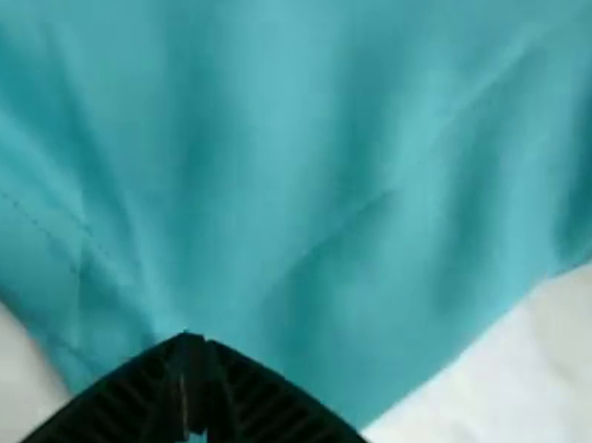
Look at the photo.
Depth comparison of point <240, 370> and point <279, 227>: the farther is point <279, 227>.
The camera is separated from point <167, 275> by 14.3 centimetres.
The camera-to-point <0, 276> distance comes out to 13.8 centimetres.
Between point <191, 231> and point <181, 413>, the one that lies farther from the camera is point <191, 231>.
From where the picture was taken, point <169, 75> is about 13.2 centimetres away.
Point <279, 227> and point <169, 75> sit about 3.9 centimetres from each other.
